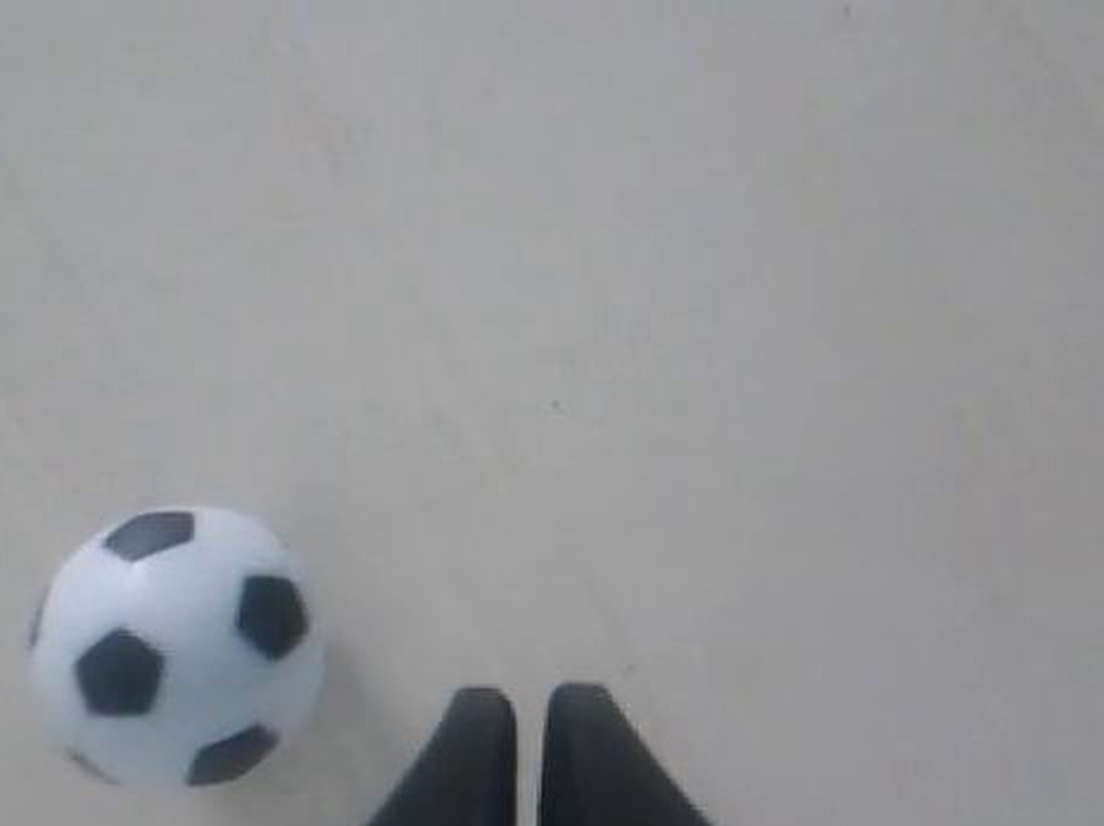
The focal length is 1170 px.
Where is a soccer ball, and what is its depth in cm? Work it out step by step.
Location: (174, 630)
Endpoints: (29, 646), (321, 646)
Span in pixels = 321 - 29 = 292 px
Actual span ≈ 3.3 cm
Depth = focal length * actual span / span in pixels = 1170 * 3.3 / 292 = 13.2 cm
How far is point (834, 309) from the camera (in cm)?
15.2
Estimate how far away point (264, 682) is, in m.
0.134
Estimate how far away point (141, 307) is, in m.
0.162
